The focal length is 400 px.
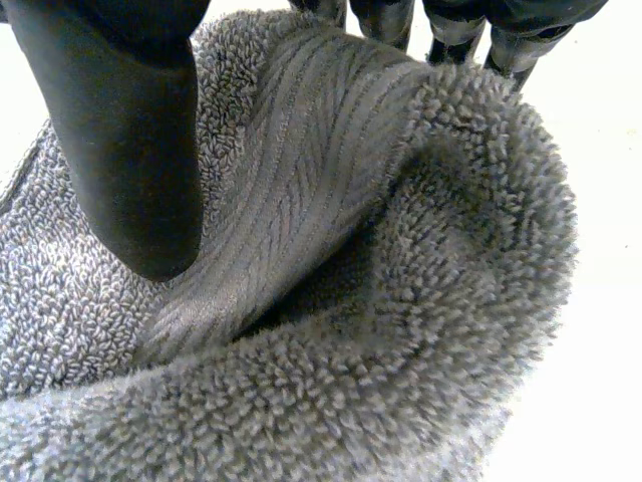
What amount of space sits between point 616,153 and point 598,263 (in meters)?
0.153

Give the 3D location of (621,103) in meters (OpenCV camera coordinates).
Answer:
(0.403, -0.177, 0.519)

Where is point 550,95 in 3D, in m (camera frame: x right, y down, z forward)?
(0.333, -0.203, 0.561)

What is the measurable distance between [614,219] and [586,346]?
0.797 feet

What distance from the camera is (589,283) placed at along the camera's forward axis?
0.498m

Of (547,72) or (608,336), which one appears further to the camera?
(547,72)

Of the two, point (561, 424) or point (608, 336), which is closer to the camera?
point (561, 424)

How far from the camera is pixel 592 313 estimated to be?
0.456 meters

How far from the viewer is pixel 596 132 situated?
21.34 inches

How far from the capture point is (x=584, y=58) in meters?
0.528

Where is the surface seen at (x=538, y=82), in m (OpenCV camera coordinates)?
(0.318, -0.223, 0.564)

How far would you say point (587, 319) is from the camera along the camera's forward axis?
44.7 centimetres

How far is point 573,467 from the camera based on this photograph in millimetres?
316

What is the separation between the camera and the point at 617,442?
0.339 m

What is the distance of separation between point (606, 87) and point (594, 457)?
459 mm

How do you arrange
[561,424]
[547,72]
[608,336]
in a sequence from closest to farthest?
[561,424] → [608,336] → [547,72]

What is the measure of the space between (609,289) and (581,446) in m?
0.248

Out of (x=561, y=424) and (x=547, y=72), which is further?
(x=547, y=72)

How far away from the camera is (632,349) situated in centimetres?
42.3

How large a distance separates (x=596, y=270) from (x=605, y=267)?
23mm

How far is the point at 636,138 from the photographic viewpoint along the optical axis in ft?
1.705

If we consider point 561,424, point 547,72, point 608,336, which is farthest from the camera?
point 547,72

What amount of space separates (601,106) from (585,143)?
49 millimetres
